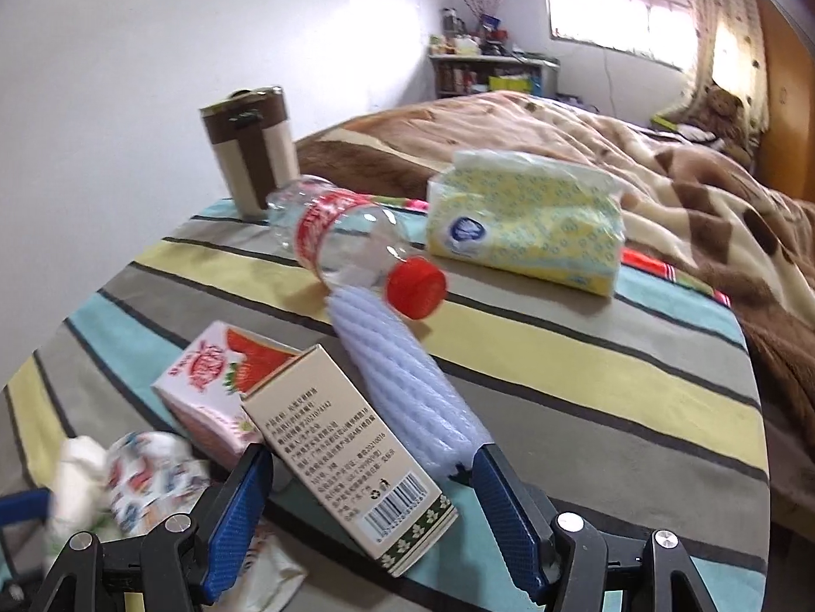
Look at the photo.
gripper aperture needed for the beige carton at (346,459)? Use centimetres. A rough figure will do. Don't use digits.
Three centimetres.
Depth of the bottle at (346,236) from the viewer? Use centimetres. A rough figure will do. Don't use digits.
Nineteen centimetres.
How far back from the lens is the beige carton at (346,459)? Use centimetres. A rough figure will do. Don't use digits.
Ten centimetres.
